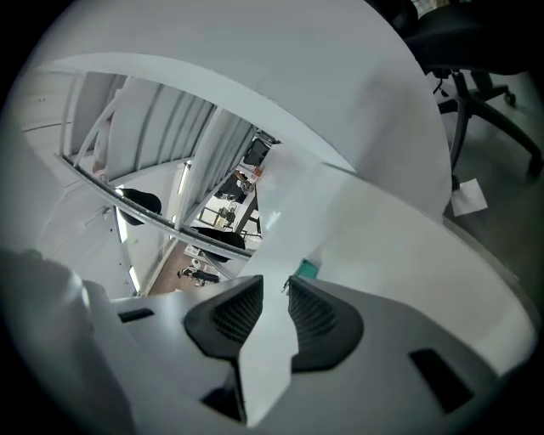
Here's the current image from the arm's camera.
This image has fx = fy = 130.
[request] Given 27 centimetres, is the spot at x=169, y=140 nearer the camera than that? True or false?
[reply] False.
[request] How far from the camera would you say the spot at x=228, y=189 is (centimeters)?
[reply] ~208 centimetres.
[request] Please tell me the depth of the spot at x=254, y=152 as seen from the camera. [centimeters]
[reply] ~219 centimetres.
